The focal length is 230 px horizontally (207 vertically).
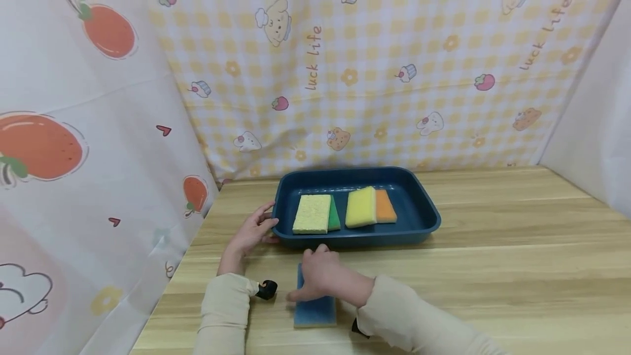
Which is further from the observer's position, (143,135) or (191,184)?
(191,184)

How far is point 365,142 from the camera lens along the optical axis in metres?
0.618

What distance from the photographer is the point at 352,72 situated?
52.3 centimetres

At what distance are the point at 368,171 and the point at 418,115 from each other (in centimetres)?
21.0

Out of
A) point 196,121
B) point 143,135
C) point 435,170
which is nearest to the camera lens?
point 143,135

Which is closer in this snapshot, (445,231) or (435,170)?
(445,231)

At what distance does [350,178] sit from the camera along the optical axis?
0.680 m

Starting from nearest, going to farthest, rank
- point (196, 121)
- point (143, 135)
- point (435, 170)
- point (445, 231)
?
point (143, 135) < point (445, 231) < point (196, 121) < point (435, 170)

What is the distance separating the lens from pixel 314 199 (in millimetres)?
564

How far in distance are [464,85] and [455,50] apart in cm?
9.6

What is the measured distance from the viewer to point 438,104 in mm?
578

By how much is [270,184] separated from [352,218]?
0.311 meters

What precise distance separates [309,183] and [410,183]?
0.870 feet

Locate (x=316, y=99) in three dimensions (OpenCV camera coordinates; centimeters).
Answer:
(-0.7, -21.3, 57.3)

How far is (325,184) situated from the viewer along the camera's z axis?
0.669m

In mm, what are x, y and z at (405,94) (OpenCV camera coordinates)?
(206, -218, 549)

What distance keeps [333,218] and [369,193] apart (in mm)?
111

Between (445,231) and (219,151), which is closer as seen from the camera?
(445,231)

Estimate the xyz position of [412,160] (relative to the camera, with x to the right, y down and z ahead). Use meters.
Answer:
(0.270, -0.053, 0.667)

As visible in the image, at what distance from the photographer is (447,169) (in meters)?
0.706

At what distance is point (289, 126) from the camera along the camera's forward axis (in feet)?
1.998

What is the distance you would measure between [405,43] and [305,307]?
1.937 feet

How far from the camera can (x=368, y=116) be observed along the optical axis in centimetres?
57.0
